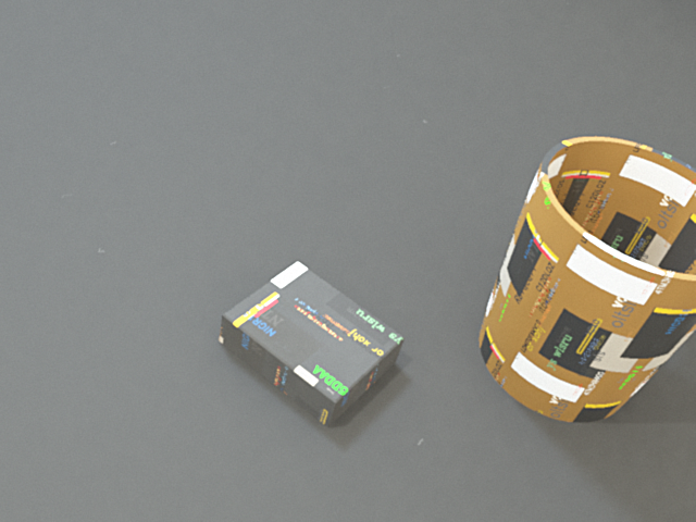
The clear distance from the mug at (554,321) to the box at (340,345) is 4.5 centimetres.
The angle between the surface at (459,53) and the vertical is 90 deg.
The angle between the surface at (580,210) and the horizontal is 87 deg.
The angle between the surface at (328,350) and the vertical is 90 deg.
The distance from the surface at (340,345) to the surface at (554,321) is 9.3 centimetres.
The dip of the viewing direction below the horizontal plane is 42 deg.
